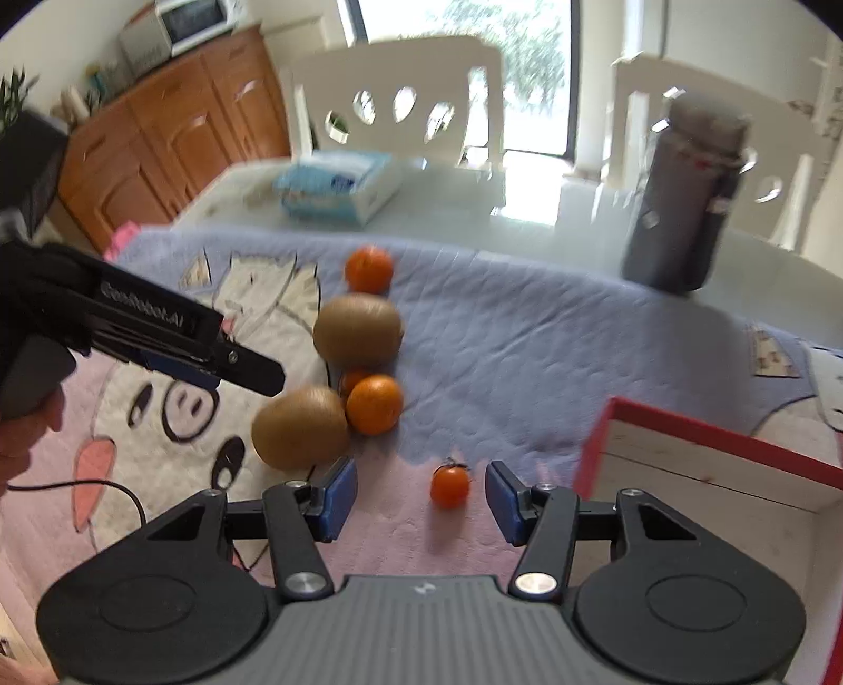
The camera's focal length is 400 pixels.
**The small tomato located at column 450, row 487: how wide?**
approx. 2.4 cm

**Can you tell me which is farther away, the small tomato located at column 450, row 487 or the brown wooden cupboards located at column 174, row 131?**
the brown wooden cupboards

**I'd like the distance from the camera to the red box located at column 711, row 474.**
approx. 19.7 cm

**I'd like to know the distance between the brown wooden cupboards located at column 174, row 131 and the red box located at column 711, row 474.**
approx. 165.9 cm

